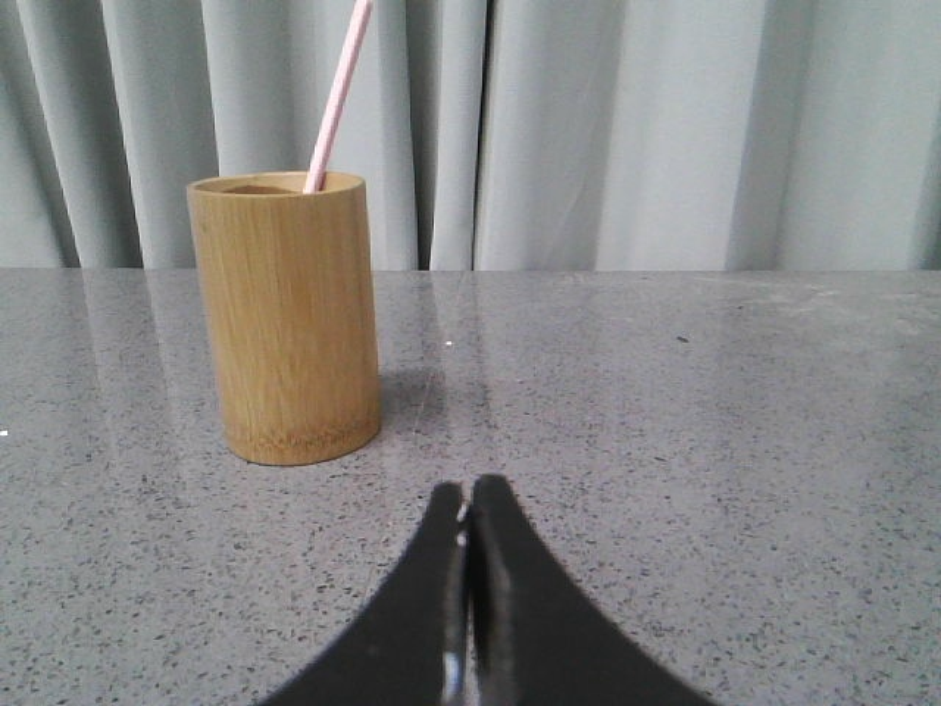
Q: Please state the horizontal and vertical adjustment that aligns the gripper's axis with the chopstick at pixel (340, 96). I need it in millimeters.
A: Go 69 millimeters left and 55 millimeters up.
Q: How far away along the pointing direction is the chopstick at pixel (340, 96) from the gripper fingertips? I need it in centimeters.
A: Roughly 29.3 centimeters.
